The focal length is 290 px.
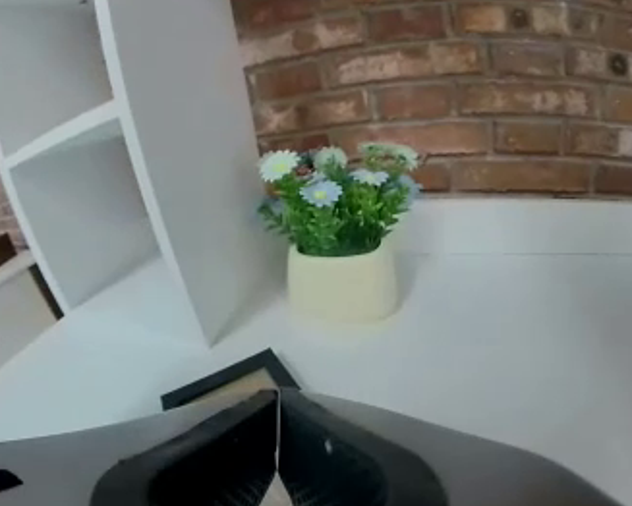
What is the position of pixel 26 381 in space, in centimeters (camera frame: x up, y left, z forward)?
(-16.1, 34.8, 23.6)

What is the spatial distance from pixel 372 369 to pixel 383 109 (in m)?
0.368

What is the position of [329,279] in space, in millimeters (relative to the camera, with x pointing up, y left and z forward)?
(-26, -14, 294)

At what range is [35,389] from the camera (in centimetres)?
22.8

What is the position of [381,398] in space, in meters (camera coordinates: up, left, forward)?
(-0.114, -0.054, 0.217)

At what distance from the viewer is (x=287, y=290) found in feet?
1.190

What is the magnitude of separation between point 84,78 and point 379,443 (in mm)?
593

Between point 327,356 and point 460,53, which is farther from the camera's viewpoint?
point 460,53

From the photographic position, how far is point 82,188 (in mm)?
370

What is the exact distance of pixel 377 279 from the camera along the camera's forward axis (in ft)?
0.962

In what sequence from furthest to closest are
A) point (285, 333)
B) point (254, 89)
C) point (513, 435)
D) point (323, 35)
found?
point (254, 89), point (323, 35), point (285, 333), point (513, 435)

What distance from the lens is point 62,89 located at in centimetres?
31.5

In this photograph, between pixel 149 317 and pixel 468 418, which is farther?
pixel 149 317

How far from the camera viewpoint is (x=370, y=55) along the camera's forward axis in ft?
1.263

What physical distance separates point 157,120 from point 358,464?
0.266m

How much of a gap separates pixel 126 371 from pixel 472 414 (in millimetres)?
325

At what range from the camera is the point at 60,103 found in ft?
1.037

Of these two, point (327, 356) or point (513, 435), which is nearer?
point (513, 435)

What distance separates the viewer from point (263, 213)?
0.330 meters

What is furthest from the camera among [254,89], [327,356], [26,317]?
[26,317]

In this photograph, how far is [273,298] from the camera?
354 mm

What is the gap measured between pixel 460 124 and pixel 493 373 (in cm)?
35.1

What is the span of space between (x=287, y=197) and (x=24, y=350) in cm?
43.1
